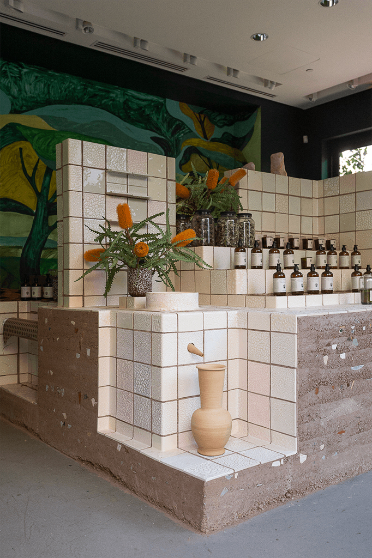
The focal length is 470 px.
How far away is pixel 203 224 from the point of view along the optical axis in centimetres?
297

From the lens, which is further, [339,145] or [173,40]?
[339,145]

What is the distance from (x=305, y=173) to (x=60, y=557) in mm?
3646

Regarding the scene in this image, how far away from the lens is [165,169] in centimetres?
293

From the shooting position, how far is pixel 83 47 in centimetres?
326

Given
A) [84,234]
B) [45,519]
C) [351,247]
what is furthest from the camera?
[351,247]

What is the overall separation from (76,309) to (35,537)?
1.08 m

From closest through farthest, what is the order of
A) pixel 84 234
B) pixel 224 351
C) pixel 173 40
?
1. pixel 224 351
2. pixel 84 234
3. pixel 173 40

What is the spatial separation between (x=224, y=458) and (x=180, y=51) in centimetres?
279

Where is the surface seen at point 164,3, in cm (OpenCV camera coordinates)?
(-13, -160, 275)

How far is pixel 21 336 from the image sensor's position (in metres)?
2.87

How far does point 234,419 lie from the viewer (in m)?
2.09

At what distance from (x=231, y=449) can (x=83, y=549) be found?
652 mm

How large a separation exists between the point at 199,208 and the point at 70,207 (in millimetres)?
991

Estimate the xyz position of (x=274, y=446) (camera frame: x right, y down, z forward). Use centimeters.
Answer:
(36, 68, 191)

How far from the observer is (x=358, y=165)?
3.95 meters

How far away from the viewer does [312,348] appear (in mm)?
1924

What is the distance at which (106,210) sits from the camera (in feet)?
8.82

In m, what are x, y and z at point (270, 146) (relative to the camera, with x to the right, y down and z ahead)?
(0.74, -1.16, 4.12)

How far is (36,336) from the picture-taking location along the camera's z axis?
2688mm

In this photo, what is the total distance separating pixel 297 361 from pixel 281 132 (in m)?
2.90

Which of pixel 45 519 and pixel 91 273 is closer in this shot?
pixel 45 519

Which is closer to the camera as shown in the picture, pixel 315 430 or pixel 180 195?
pixel 315 430
